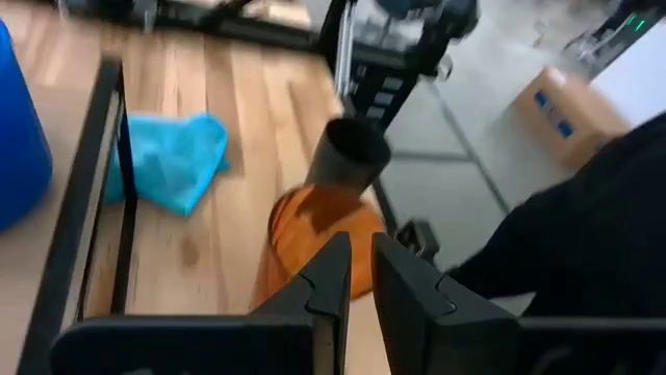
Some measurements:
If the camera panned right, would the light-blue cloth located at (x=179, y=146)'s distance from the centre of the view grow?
yes
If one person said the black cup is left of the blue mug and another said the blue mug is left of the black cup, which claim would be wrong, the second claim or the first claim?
the first claim
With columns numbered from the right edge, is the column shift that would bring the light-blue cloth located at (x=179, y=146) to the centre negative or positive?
negative
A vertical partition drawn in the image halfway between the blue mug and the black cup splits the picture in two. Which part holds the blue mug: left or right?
left
